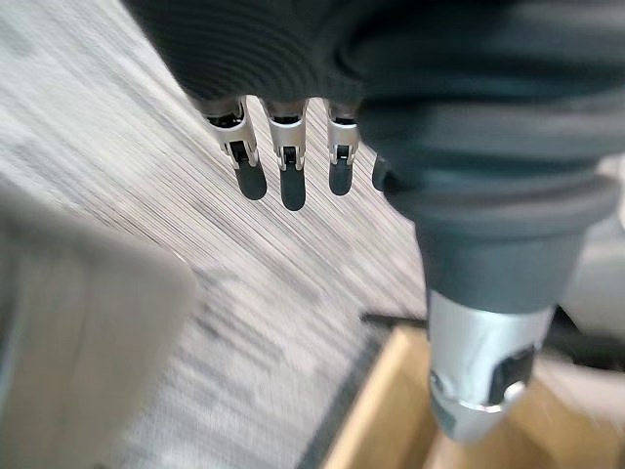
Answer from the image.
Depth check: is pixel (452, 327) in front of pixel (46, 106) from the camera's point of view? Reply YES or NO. YES
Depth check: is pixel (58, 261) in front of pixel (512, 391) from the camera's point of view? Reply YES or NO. NO
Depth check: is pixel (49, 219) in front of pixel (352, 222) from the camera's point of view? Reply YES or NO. YES
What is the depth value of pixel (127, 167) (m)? approximately 0.468 meters
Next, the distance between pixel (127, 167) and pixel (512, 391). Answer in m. approximately 0.554 meters
